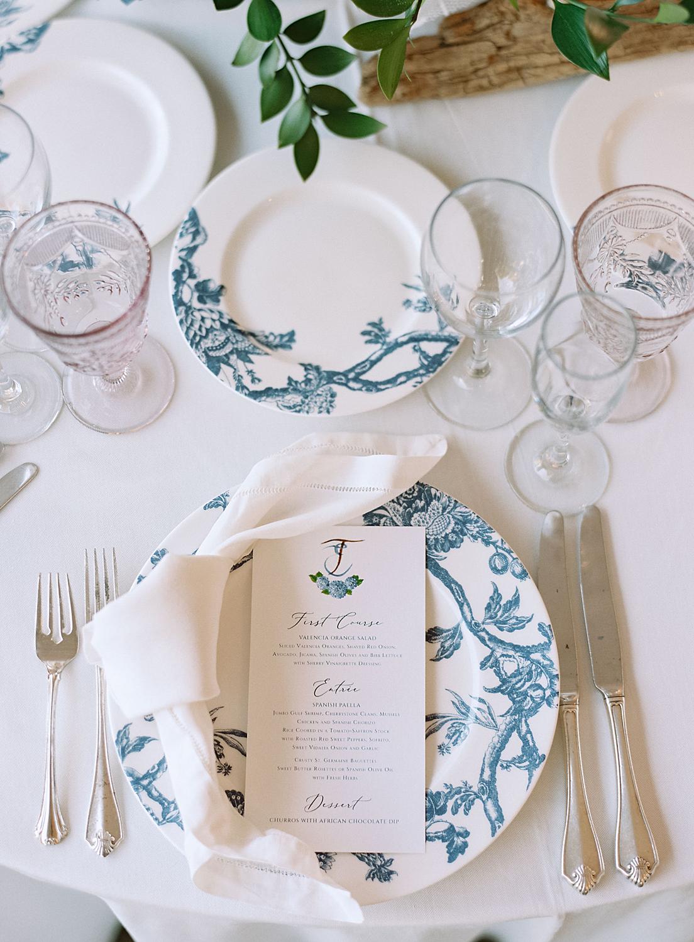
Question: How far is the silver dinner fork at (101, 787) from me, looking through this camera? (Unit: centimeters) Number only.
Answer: 69.7

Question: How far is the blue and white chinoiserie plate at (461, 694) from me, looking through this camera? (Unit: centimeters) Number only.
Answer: 71.0

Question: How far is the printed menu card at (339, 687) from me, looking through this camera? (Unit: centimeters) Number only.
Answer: 71.4

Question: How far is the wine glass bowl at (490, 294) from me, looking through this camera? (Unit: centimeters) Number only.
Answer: 75.8

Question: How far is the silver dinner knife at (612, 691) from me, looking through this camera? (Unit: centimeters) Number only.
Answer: 71.2

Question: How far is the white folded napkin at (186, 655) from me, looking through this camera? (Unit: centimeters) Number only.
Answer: 68.1

